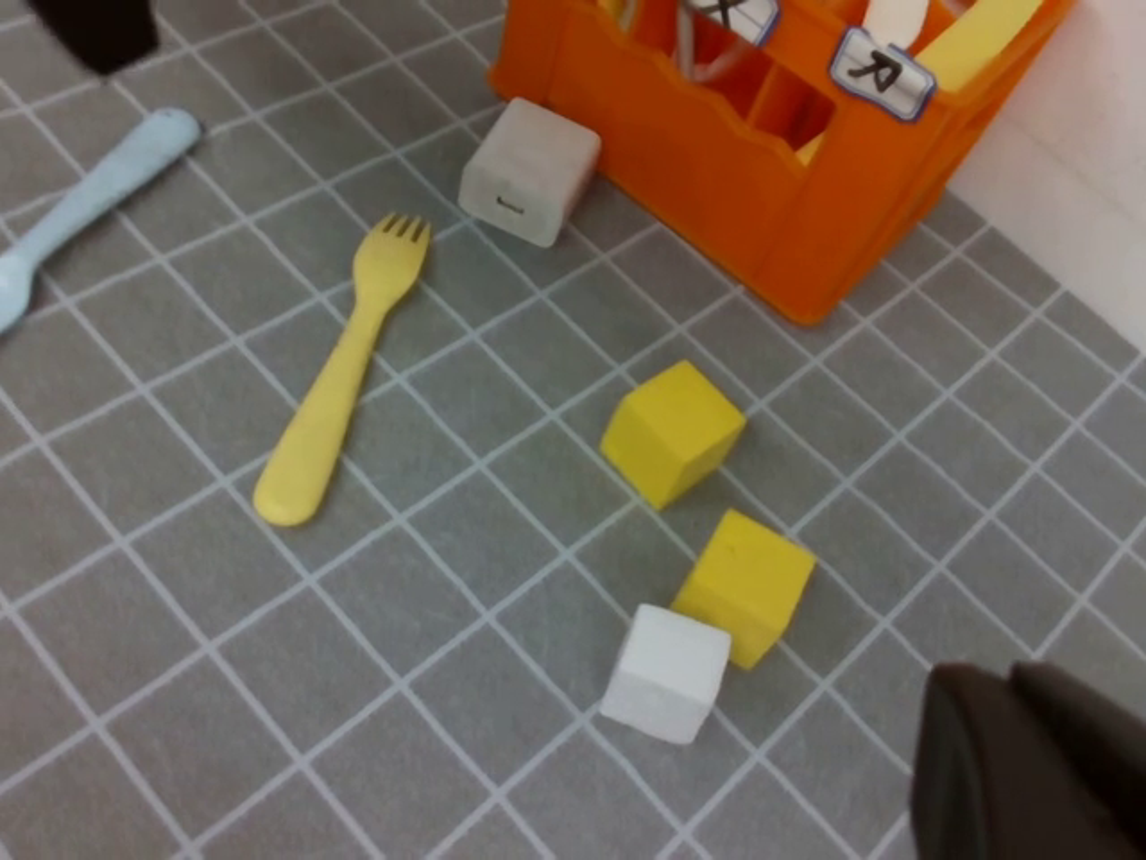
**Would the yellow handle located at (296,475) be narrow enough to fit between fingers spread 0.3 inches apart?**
No.

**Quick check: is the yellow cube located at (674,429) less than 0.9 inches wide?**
No.

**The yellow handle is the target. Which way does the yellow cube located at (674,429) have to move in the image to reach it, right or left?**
Left.

